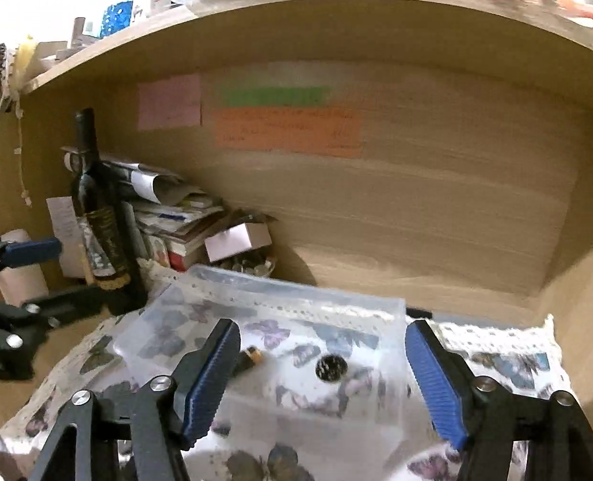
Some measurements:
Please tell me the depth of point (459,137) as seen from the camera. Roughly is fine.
About 31cm.
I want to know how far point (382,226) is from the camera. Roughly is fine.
About 39cm.
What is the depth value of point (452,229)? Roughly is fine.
About 36cm.
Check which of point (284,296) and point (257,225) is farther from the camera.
Point (257,225).
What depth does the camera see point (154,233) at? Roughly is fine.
About 38cm.
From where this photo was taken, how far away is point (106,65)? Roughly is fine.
About 23cm.
